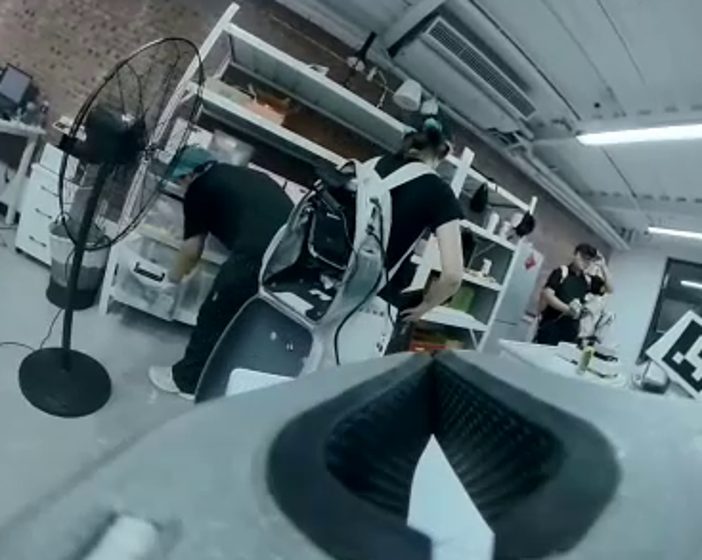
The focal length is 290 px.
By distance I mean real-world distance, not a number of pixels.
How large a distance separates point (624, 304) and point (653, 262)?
1.006 metres

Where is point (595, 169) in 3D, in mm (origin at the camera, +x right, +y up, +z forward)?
(3154, 1345, 2662)

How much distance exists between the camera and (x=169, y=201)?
157.2cm

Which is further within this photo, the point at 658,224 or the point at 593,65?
the point at 658,224

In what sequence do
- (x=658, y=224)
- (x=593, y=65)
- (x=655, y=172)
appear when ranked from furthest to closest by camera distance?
1. (x=658, y=224)
2. (x=655, y=172)
3. (x=593, y=65)

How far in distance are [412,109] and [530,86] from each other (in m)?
1.310

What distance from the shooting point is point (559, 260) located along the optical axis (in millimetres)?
3884

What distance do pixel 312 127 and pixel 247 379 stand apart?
7.867ft

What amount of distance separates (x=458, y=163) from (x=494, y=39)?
1142 millimetres

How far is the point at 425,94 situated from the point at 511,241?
174.8cm

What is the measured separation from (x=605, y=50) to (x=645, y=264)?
4792 mm

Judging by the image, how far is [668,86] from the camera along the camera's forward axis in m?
0.955

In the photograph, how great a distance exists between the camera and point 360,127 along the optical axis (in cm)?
222.3

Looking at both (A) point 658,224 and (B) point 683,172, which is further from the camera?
(A) point 658,224

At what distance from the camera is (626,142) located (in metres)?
1.852

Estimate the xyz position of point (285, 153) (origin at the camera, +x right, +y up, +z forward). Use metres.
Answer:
(-0.567, 0.997, 2.244)

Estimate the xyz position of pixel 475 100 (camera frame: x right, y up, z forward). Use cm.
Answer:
(110.3, 167.0, 215.2)

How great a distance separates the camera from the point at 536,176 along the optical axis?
120.92 inches

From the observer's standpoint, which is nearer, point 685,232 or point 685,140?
point 685,140

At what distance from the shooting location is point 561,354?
1407 mm

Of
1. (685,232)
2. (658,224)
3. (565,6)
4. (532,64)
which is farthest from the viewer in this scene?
(658,224)

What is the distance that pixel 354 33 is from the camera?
1.965 metres

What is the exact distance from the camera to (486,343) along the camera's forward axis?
9.375ft
